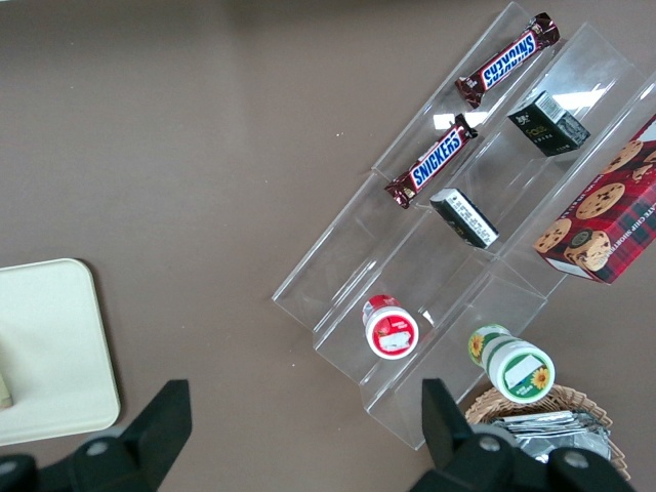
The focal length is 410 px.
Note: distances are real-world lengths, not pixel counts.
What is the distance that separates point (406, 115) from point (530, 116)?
18.7 centimetres

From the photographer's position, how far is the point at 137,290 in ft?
1.932

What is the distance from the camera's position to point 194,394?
0.607 meters

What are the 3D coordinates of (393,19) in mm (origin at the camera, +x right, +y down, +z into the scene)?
(82, -312, 571)

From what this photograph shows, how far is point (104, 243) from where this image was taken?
0.579 metres

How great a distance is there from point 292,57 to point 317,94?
60 millimetres

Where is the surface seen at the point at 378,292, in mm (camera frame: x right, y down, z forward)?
(64, 72, 587)

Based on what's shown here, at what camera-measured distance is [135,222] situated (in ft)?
1.904

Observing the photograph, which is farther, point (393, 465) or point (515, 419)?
point (393, 465)

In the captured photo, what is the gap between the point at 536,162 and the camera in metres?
0.576

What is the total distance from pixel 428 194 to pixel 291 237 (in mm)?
203

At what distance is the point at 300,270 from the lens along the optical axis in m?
0.593

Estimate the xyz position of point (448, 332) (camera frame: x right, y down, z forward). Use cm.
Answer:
(13.9, 10.9, 49.6)

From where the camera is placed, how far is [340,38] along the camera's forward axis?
0.570 metres

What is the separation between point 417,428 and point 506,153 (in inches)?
15.57

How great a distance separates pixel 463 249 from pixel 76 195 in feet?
1.815

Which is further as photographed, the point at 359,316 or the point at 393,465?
the point at 393,465

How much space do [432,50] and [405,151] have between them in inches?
5.70

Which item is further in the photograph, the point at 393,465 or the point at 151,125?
the point at 393,465

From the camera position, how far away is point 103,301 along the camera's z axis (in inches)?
23.08

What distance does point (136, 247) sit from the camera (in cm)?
58.3
